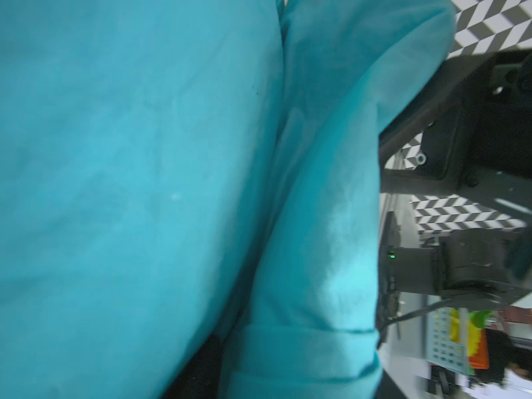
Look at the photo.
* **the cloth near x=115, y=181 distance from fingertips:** 7.8 cm.
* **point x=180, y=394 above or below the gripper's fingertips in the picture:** Below.
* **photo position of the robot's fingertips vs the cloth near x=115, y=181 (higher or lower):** Lower.
